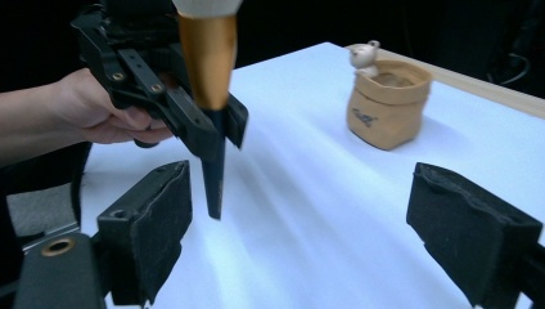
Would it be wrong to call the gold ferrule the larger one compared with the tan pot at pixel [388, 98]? Yes.
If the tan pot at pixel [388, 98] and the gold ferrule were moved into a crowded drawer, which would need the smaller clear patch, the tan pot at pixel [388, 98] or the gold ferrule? The gold ferrule.
